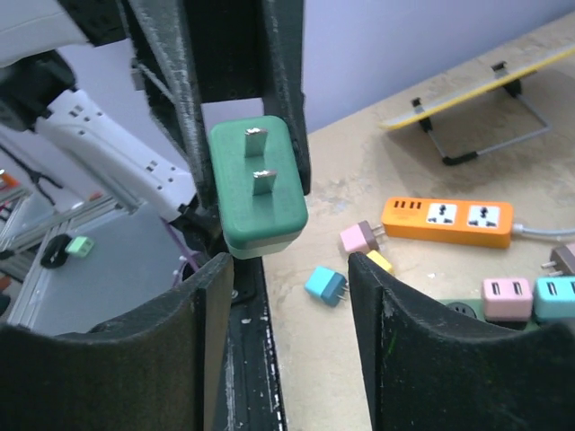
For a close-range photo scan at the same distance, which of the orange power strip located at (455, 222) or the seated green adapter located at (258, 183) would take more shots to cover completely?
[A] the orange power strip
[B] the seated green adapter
A

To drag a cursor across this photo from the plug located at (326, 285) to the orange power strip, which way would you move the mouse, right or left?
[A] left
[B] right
B

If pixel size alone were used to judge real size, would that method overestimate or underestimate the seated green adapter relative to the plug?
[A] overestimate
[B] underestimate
A

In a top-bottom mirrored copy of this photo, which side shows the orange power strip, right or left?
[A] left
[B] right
B

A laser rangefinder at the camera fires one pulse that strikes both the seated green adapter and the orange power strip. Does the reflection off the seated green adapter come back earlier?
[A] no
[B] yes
B

